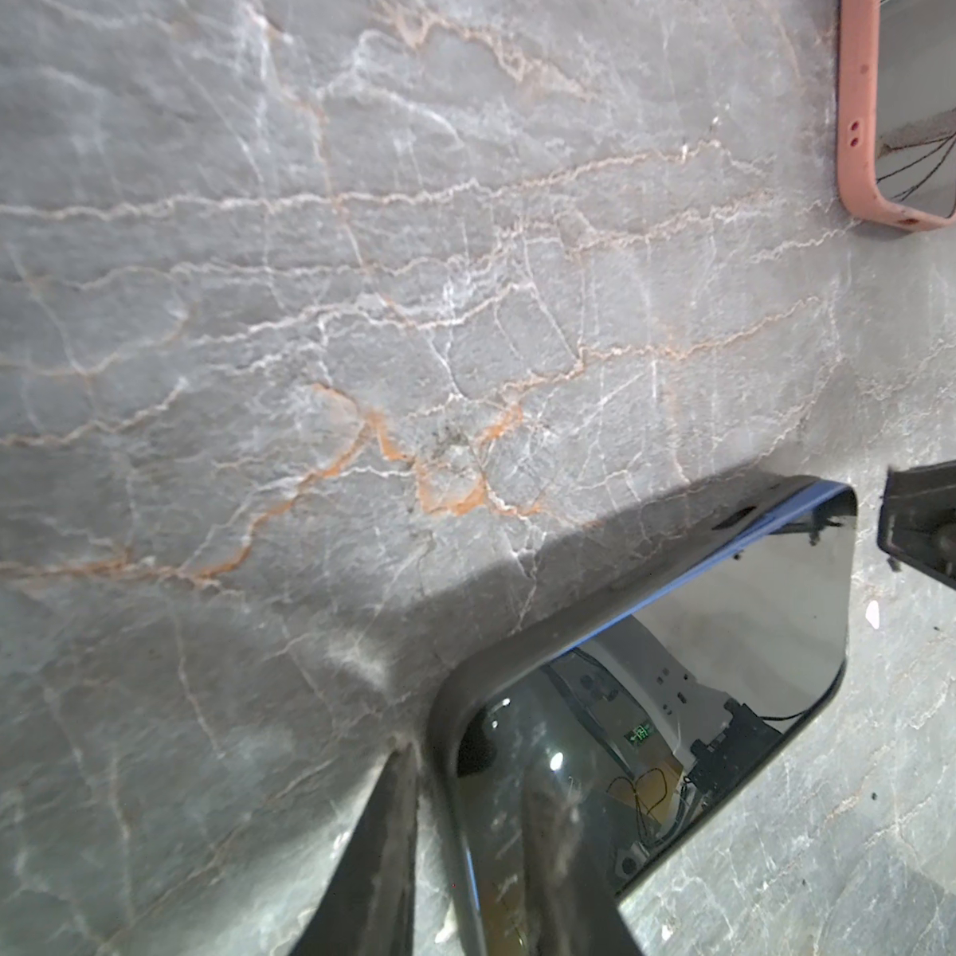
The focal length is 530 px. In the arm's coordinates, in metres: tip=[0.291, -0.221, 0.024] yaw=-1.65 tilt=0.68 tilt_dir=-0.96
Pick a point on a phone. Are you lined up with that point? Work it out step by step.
Phone: pixel (903, 57)
Where the gripper would land, going straight down: (446, 759)
Gap right in the picture: about 0.173 m
Gap up in the picture: about 0.175 m
Picture right, in the arm's axes = (cos(yaw), sin(yaw)) = (cos(-1.65), sin(-1.65)) = (-0.079, -0.997)
Picture up, in the arm's axes = (-sin(yaw), cos(yaw)) = (0.997, -0.079)
Move = gap right * picture right + gap up * picture up = 0.173 * (-0.079, -0.997) + 0.175 * (0.997, -0.079) = (0.161, -0.186) m
New position = tip + move = (0.291, -0.221) + (0.161, -0.186) = (0.452, -0.407) m
Length of the move = sqrt(0.161^2 + (-0.186)^2) = 0.246 m
Lined up (within 0.02 m)? 0.246 >= 0.02, so no
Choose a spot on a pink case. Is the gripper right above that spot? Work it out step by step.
Pink case: pixel (860, 193)
Where the gripper would land, going straight down: (446, 759)
Gap right in the picture: about 0.155 m
Gap up in the picture: about 0.131 m
Picture right, in the arm's axes = (cos(yaw), sin(yaw)) = (cos(-1.65), sin(-1.65)) = (-0.079, -0.997)
Picture up, in the arm's axes = (-sin(yaw), cos(yaw)) = (0.997, -0.079)
Move = gap right * picture right + gap up * picture up = 0.155 * (-0.079, -0.997) + 0.131 * (0.997, -0.079) = (0.118, -0.165) m
New position = tip + move = (0.291, -0.221) + (0.118, -0.165) = (0.409, -0.386) m
Length of the move = sqrt(0.118^2 + (-0.165)^2) = 0.203 m
Lined up (within 0.02 m)? 0.203 >= 0.02, so no
